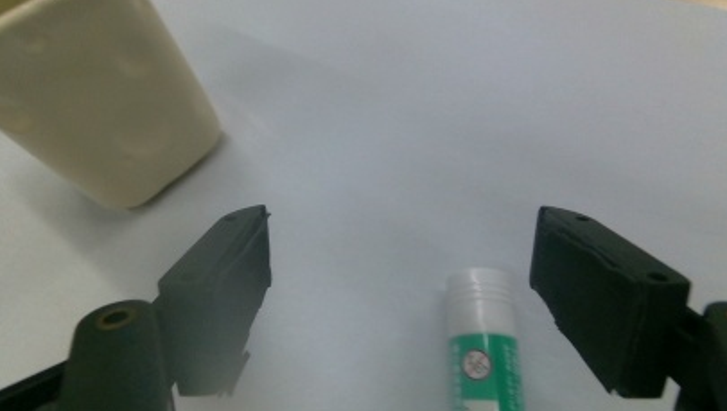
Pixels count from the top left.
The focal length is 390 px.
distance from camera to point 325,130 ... 236 mm.
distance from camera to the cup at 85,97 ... 163 mm.
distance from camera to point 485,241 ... 185 mm.
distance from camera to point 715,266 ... 165 mm.
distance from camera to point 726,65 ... 224 mm.
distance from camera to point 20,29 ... 137 mm.
